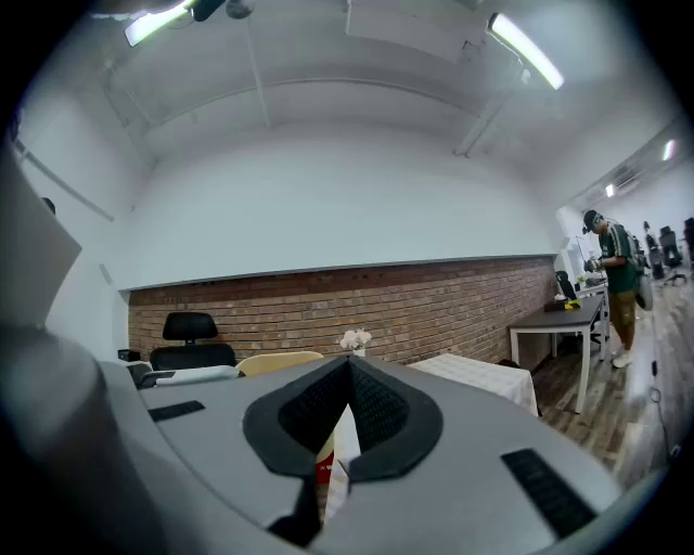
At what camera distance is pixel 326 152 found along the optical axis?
1289mm

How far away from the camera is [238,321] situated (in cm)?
102.3

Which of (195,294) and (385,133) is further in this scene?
(385,133)

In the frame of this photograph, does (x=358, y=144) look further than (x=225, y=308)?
Yes

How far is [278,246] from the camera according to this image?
1.031m

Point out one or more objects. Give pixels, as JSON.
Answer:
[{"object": "yellow chair", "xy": [275, 364]}]

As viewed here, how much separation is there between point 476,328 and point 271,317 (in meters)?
1.658

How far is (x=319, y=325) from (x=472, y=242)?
142.8 cm

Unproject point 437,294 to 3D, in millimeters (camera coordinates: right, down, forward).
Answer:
(713, 142, 1217)

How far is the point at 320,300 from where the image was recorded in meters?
1.120

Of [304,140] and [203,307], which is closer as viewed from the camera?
[203,307]

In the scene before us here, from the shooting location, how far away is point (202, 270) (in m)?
0.934

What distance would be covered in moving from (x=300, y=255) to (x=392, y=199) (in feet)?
2.722

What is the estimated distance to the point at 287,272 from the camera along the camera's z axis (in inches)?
40.50

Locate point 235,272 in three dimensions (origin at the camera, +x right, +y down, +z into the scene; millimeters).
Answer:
(-744, -27, 961)

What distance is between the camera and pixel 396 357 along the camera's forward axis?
107.2 cm

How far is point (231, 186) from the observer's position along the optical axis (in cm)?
111.1

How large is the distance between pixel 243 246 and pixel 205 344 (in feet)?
2.544
